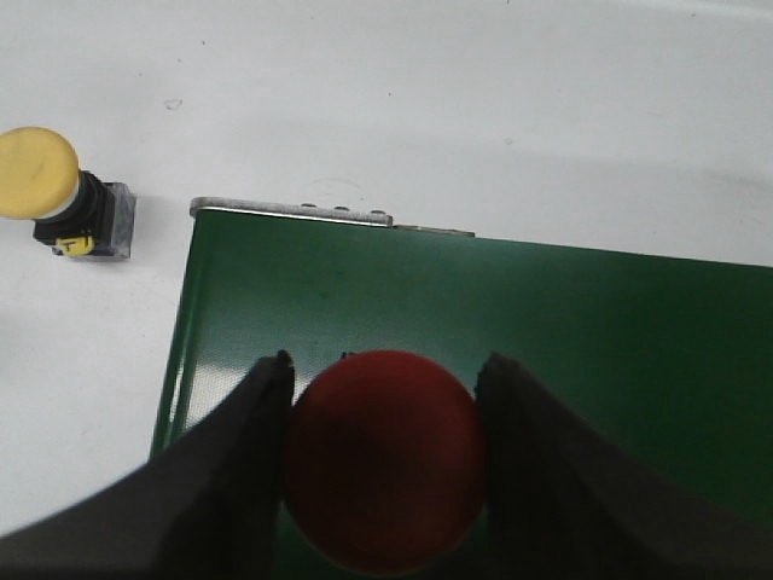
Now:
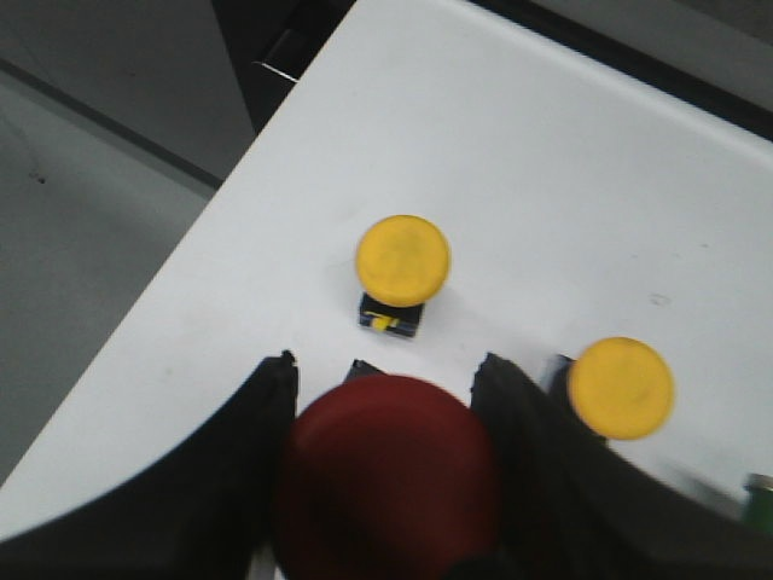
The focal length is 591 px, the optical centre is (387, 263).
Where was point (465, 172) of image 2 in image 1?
out of view
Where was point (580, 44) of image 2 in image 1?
out of view
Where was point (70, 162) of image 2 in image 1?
out of view
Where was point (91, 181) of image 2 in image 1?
out of view
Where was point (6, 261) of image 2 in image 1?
out of view
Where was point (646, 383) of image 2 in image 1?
[40, 159]
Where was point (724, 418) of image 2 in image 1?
[249, 184]
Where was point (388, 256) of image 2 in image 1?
out of view
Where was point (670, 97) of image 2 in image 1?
out of view
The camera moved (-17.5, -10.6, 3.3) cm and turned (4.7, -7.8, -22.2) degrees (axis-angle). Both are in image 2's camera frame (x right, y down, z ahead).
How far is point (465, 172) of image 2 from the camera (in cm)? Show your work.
Match in image 1: out of view, so can't triangulate
Estimated depth ~ 32.5 cm
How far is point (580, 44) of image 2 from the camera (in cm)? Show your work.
Match in image 1: out of view, so can't triangulate
Estimated depth ~ 35.3 cm
